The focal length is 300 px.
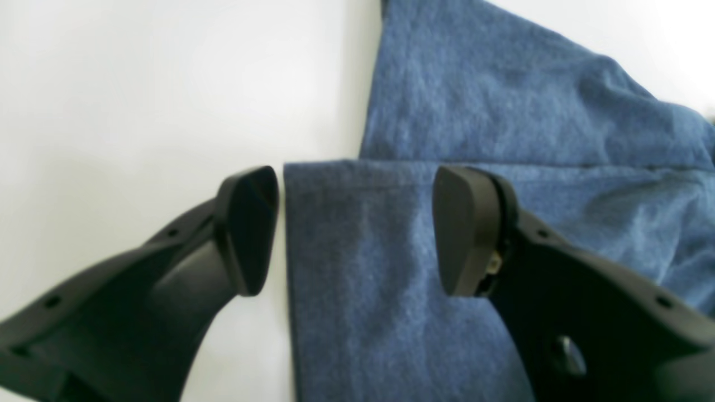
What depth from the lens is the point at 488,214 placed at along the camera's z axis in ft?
0.253

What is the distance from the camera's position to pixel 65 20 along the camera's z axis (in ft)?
0.321

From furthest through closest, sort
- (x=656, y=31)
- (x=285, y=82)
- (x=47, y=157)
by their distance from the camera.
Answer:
(x=656, y=31), (x=285, y=82), (x=47, y=157)

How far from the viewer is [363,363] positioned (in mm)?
119

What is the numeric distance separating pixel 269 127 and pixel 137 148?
1.78 inches

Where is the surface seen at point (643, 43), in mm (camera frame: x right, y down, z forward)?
(223, -128, 237)

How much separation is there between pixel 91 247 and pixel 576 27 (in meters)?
0.293

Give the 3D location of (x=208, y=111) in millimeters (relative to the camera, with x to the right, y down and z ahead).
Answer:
(-58, -35, 113)

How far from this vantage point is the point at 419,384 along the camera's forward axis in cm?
12.4

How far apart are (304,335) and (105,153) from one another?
93 mm

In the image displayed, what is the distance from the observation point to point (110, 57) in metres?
0.102

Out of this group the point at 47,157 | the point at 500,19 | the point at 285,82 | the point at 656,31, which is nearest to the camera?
the point at 47,157

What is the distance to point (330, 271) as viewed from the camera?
0.120m

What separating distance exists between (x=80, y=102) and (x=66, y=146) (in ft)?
0.049

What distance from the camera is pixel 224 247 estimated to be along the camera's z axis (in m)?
0.076

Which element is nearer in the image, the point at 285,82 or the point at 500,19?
the point at 285,82

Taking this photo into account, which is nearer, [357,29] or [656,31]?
[357,29]

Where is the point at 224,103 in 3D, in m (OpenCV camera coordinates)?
(-0.053, -0.038, 0.115)

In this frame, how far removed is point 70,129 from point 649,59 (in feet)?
1.186

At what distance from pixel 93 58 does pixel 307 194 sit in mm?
84

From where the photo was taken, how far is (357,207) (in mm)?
114

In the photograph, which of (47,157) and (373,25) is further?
(373,25)

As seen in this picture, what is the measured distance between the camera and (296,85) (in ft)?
0.418
